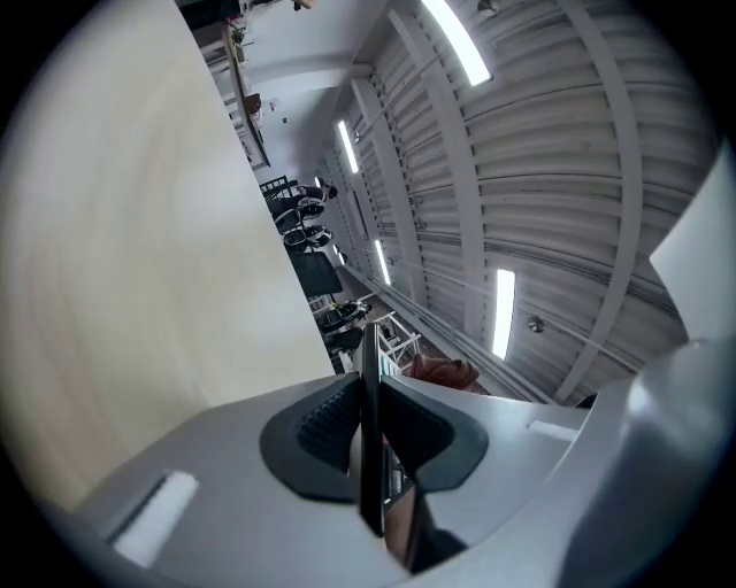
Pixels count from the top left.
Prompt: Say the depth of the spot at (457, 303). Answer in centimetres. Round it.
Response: around 331 centimetres

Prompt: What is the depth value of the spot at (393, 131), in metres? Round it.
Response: around 2.58 metres

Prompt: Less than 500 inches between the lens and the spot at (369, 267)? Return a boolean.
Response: true

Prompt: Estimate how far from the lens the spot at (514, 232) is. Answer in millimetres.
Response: around 1664 millimetres

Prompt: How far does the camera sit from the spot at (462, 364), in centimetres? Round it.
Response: around 20 centimetres

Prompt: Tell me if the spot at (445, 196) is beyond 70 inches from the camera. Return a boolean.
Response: true

